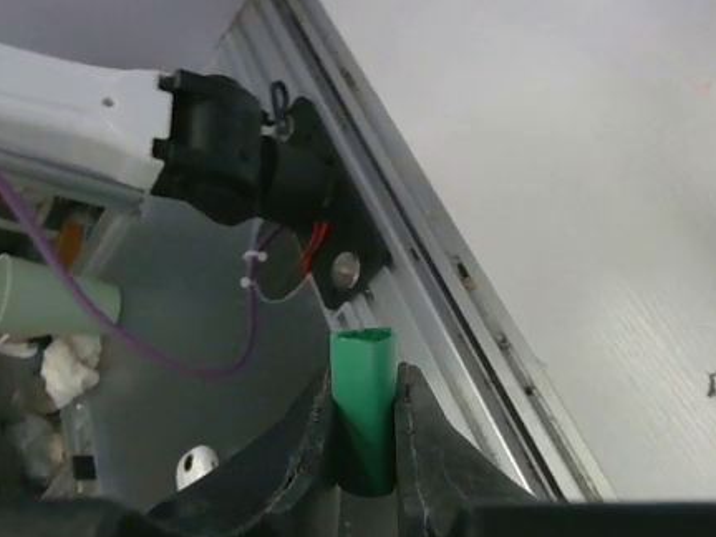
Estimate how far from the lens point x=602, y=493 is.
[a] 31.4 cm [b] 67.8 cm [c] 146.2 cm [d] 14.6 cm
[a]

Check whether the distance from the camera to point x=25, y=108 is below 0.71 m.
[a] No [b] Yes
[b]

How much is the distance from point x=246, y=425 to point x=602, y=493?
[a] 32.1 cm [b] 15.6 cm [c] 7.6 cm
[a]

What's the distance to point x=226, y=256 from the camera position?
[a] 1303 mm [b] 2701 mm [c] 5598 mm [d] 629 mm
[d]

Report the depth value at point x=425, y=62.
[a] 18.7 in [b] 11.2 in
[a]

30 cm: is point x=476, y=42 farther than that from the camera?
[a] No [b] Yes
[b]

